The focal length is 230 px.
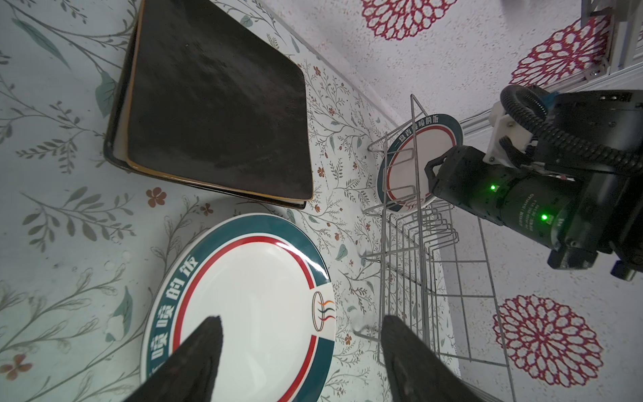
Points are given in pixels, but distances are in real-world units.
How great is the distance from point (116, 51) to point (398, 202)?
0.427 metres

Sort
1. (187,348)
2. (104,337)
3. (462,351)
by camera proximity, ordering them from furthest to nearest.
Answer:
(462,351) > (104,337) > (187,348)

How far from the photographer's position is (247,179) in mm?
233

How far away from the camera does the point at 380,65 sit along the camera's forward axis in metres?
0.541

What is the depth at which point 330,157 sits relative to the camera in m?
0.397

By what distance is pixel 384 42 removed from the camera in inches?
19.21

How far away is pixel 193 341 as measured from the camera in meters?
0.073

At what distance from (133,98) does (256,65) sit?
0.515 feet

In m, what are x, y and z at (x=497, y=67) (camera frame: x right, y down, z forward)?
(0.410, -0.292, 0.567)

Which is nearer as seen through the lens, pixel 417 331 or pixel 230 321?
pixel 230 321

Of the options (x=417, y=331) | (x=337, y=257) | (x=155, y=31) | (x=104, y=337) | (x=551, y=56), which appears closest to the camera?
(x=104, y=337)

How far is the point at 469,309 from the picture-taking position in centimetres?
66.7

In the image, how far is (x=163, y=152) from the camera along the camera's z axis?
0.176 meters

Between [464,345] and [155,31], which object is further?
[464,345]

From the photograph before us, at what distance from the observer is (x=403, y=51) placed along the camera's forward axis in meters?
0.511

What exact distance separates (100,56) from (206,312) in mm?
235

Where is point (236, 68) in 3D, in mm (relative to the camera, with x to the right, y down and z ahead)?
(-101, -147, 259)

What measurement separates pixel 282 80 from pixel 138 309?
29.0 cm

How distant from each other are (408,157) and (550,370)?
21.67 inches

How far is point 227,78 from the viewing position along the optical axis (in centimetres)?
24.7

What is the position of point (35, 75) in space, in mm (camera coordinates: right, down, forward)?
(-214, -89, 150)

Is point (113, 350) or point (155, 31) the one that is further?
point (155, 31)

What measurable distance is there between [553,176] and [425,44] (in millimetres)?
402
